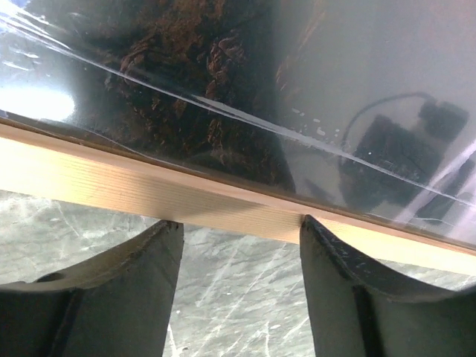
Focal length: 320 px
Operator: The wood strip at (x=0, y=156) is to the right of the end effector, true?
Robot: No.
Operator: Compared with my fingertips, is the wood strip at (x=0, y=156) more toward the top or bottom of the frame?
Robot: Top.
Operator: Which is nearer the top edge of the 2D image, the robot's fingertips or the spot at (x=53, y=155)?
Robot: The spot at (x=53, y=155).
